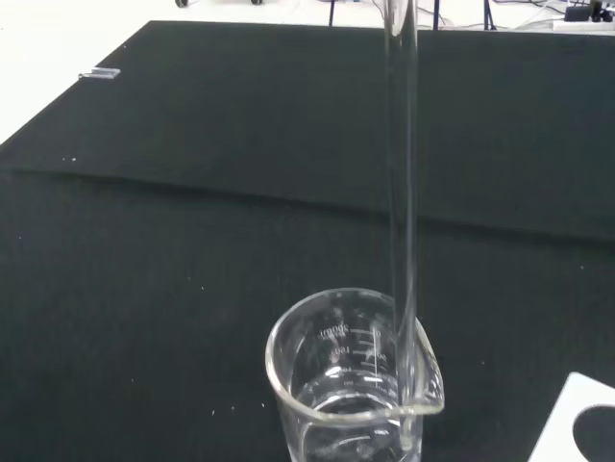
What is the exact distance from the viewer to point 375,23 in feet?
7.932

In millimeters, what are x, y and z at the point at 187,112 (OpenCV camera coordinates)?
(-123, -120, 591)

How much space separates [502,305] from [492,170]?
5.65 inches

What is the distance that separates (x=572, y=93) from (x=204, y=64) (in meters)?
0.385

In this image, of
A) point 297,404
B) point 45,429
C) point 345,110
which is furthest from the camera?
point 345,110

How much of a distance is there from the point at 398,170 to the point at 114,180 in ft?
0.801

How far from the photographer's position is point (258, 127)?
558 millimetres

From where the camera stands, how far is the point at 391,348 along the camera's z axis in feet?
0.903

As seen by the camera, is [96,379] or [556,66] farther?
[556,66]

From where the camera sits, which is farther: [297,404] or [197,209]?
[197,209]

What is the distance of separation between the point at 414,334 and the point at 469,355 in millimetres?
120

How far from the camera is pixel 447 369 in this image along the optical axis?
0.344m

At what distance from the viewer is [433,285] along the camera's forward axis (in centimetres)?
39.2

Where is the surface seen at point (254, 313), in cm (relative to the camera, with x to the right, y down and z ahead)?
(-3.7, 5.4, 38.7)

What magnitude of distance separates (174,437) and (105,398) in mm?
53

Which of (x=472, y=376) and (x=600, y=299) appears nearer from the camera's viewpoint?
(x=472, y=376)

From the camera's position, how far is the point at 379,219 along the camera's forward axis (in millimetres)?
445

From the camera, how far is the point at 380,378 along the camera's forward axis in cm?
29.3

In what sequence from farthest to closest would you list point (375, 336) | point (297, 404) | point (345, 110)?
1. point (345, 110)
2. point (375, 336)
3. point (297, 404)

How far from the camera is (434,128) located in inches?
20.88

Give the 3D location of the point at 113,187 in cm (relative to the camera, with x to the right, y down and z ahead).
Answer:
(-16.8, -3.8, 50.6)

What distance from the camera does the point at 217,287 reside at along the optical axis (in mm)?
407

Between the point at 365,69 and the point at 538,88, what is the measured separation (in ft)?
0.568
